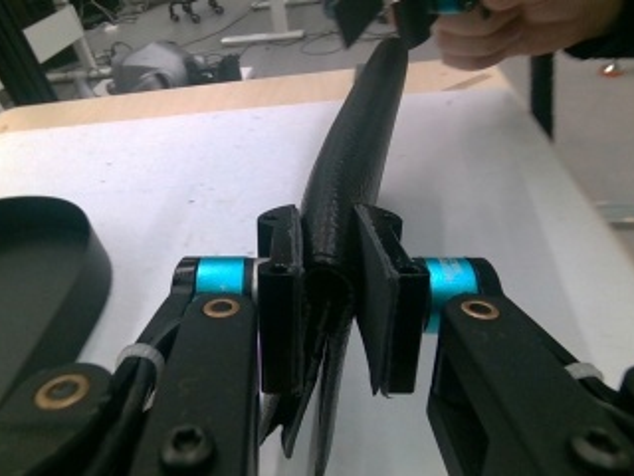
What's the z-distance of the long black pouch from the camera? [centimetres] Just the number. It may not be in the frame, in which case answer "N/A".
12.8
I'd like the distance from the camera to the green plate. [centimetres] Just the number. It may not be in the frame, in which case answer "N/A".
N/A
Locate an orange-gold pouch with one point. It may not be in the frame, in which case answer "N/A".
N/A
